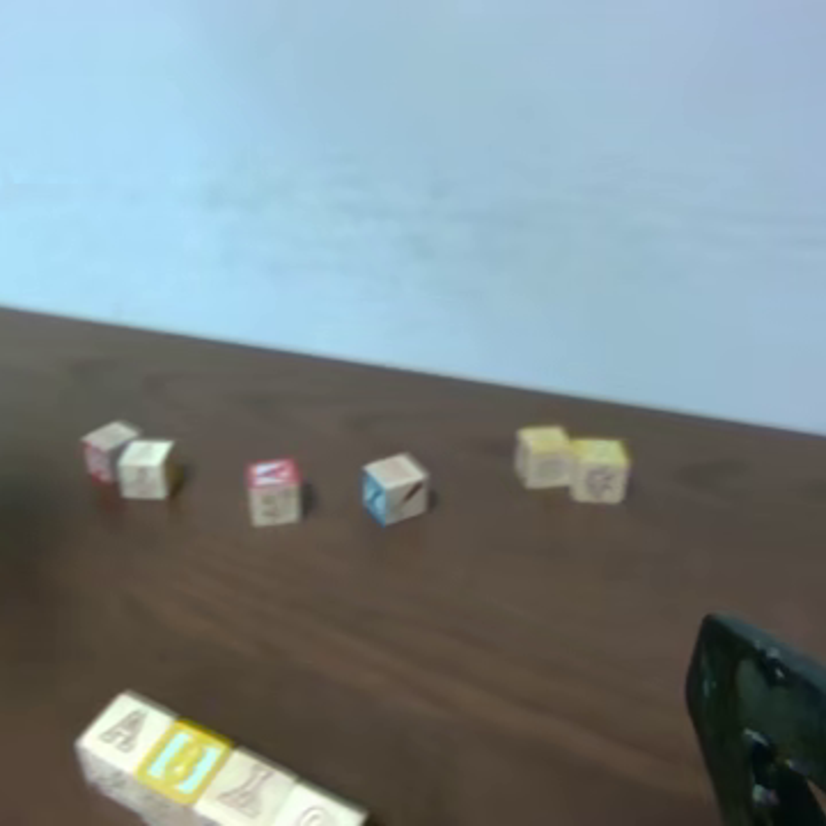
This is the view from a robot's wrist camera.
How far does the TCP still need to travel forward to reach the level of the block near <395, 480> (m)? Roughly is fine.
roughly 0.33 metres
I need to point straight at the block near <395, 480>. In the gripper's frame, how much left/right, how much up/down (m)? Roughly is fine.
0.05 metres right, then 0.16 metres down
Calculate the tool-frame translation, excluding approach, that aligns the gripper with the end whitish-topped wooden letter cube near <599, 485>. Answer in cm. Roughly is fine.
18 centimetres right, then 17 centimetres down
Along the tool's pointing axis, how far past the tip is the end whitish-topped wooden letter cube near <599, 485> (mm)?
roughly 338 millimetres
